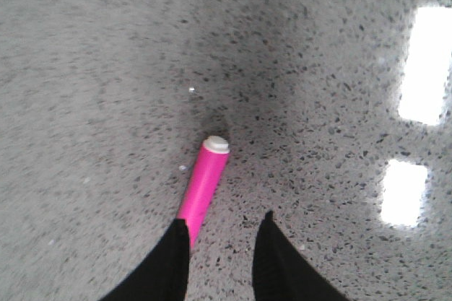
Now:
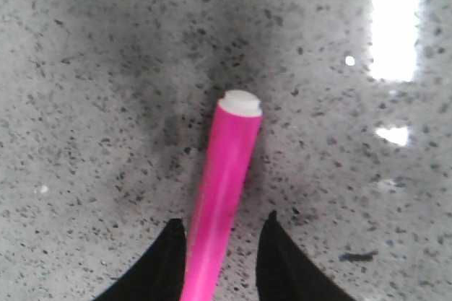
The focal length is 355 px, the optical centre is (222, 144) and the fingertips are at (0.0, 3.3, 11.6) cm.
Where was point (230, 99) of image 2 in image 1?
[210, 141]
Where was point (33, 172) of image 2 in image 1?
[82, 168]
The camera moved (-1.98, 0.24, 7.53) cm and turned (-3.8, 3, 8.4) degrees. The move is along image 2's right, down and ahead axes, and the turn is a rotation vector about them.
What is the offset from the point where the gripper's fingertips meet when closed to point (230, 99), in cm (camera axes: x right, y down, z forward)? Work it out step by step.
Same point in image 1: (210, 141)
Lens distortion: small
With the camera's turn undone = (210, 141) rotated by (3.8, -3, -8.4) degrees = (189, 121)
Shift in x = 189 - 230 = -41 px
Pixels from centre = 189 - 222 = -33 px
Depth = (focal length · move right - pixels from centre · move ahead) / shift = (355 · (-1.98) - (-33) · 7.53) / (-41) = (-702.9 - (-248.49)) / (-41) = -454.41 / (-41) = 11.1 cm
Right of the camera = (x - centre x) · depth / focal length = (230 - 222) · 11.1 / 355 = 0.3 cm
Down from the camera = (y - centre y) · depth / focal length = (99 - 144) · 11.1 / 355 = -1.4 cm
Offset = (right, down, depth) - fingertips = (0.3, -1.4, 11.1) - (0.0, 3.3, 11.6) = (0.3, -4.7, -0.5) cm
Would the fingertips close on that exact spot? no
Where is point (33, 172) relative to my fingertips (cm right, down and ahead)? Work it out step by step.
Same point in image 1: (82, 168)
Lens distortion: small
With the camera's turn undone = (82, 168) rotated by (3.8, -3, -8.4) degrees = (64, 167)
Shift in x = 64 - 33 = 31 px
Pixels from centre = 64 - 222 = -158 px
Depth = (focal length · move right - pixels from centre · move ahead) / shift = (355 · (-1.98) - (-158) · 7.53) / 31 = (-702.9 - (-1189.74)) / 31 = 486.84 / 31 = 15.7 cm
Right of the camera = (x - centre x) · depth / focal length = (33 - 222) · 15.7 / 355 = -8.4 cm
Down from the camera = (y - centre y) · depth / focal length = (172 - 144) · 15.7 / 355 = 1.2 cm
Offset = (right, down, depth) - fingertips = (-8.4, 1.2, 15.7) - (0.0, 3.3, 11.6) = (-8.4, -2.1, 4.1) cm
Would the fingertips close on that exact spot? no
